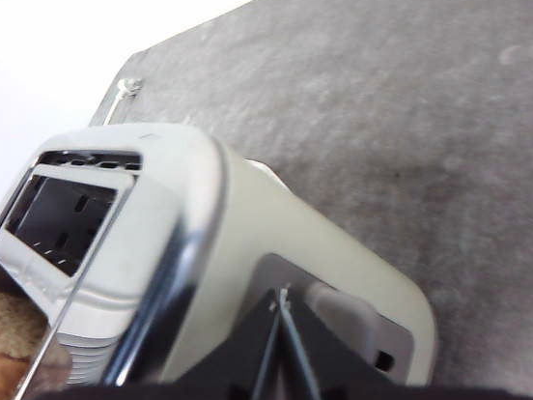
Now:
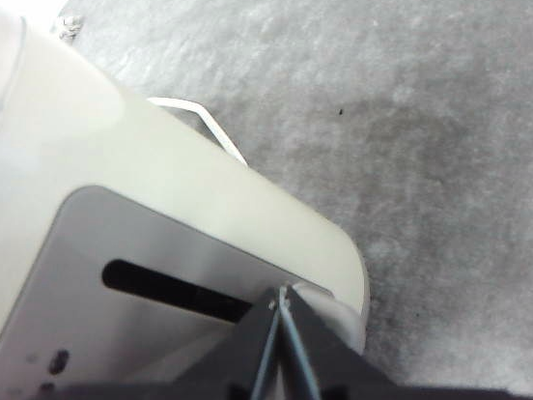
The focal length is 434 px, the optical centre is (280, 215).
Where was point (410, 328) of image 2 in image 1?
[473, 365]
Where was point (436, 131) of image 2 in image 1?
[486, 196]
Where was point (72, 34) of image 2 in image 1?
[133, 94]
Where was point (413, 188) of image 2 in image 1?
[468, 244]
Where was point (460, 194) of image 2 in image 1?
[510, 250]
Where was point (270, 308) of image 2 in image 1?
on the gripper
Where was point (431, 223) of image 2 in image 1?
[486, 274]
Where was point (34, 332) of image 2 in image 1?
hidden
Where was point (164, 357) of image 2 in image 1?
hidden
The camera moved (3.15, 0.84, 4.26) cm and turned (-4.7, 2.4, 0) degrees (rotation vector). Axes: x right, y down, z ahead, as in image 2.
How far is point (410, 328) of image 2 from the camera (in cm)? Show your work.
Same point in image 1: (473, 365)
Lens distortion: small
With the camera's turn undone = (473, 365) rotated by (4.7, -2.4, 0) degrees = (447, 324)
Parallax in x = 447 − 410 = 37 px
Pixels from centre = 447 − 280 = 167 px
Depth = (focal length × move right − pixels from centre × move ahead) ÷ parallax = (434 × 3.15 − 167 × 4.26) ÷ 37 = (1367.1 − 711.42) ÷ 37 = 655.68 ÷ 37 = 17.7 cm
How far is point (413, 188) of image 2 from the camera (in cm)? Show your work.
Same point in image 1: (468, 244)
Lens distortion: small
With the camera's turn undone = (468, 244) rotated by (4.7, -2.4, 0) degrees = (446, 208)
Parallax in x = 446 − 413 = 33 px
Pixels from centre = 446 − 280 = 166 px
Depth = (focal length × move right − pixels from centre × move ahead) ÷ parallax = (434 × 3.15 − 166 × 4.26) ÷ 33 = (1367.1 − 707.16) ÷ 33 = 659.94 ÷ 33 = 20.0 cm
